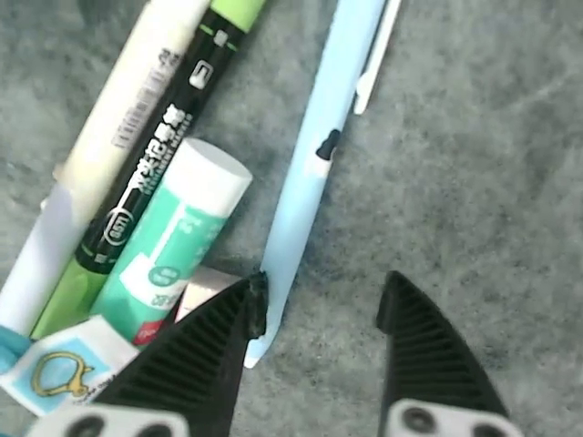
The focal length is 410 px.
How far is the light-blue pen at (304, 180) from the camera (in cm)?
11.6
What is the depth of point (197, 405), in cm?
8.0
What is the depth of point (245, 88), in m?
0.107
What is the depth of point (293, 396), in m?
0.142
